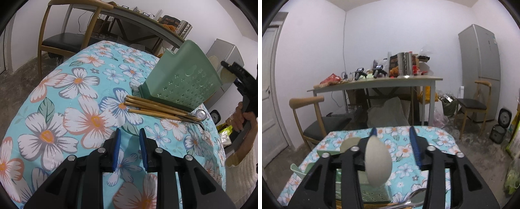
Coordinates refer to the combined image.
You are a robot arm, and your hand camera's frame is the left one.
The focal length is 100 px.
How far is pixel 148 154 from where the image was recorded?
0.254 ft

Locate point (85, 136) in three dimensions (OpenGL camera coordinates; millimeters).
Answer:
(-47, -30, -97)

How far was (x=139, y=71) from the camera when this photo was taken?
0.909ft

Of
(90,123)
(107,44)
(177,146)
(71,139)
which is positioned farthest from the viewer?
(107,44)

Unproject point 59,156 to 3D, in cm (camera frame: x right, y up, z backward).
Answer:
(-6.6, -4.6, -6.8)

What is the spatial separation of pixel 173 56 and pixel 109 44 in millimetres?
324

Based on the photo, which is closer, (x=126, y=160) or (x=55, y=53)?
(x=126, y=160)

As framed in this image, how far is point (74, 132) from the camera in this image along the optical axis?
0.303 ft

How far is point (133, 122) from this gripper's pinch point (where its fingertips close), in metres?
0.023

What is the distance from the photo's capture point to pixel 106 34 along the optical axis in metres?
1.302

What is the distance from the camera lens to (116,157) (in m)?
0.080

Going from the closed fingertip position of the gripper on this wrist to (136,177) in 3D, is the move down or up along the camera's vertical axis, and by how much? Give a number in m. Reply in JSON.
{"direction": "down", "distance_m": 0.042}

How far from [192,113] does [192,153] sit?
130mm

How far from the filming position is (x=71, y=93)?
0.118 meters

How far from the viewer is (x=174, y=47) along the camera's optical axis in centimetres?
99.7

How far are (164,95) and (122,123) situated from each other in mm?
101

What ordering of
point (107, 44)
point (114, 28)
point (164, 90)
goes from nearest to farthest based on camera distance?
point (164, 90), point (107, 44), point (114, 28)

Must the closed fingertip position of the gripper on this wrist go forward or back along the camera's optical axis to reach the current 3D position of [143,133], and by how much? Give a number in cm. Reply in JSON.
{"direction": "back", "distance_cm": 2.1}

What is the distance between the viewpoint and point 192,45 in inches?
4.01

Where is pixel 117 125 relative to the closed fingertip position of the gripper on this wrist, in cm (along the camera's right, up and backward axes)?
(-1.6, 1.2, 0.0)

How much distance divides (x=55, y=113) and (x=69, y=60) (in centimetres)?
14.1

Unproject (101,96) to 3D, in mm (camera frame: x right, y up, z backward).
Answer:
(-42, 17, -146)

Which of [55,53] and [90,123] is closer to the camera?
[90,123]

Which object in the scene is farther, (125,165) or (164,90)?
(164,90)

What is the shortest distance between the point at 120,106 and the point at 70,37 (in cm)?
73.2

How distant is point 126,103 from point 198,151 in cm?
18.7

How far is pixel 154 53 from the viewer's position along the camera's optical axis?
139.5 cm
